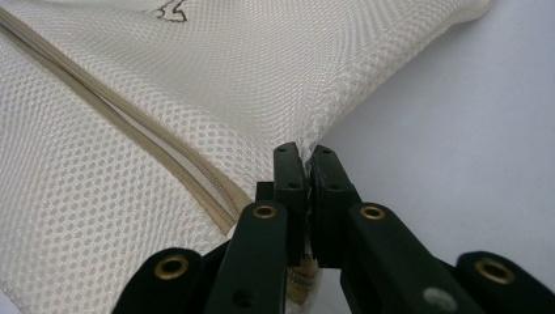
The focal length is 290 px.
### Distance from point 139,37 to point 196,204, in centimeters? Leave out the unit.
14.8

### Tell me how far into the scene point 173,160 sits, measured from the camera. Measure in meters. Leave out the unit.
0.111

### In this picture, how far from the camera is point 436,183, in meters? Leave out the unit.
0.145

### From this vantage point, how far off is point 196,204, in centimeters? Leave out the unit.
10.0

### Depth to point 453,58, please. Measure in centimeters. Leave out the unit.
19.0

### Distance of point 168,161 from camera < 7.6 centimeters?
No.

